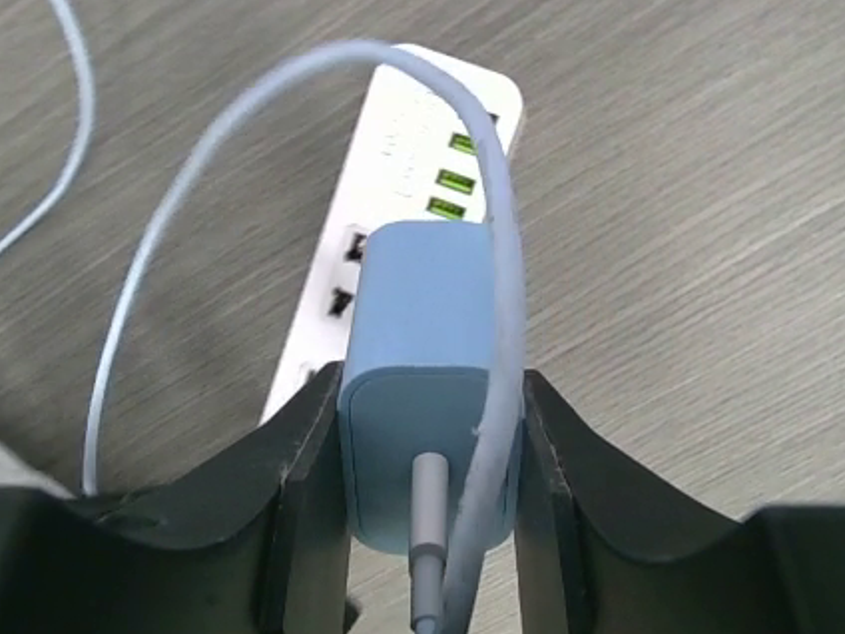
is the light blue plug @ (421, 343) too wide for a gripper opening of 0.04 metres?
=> No
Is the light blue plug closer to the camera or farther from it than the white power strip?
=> closer
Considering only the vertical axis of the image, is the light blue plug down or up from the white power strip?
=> down
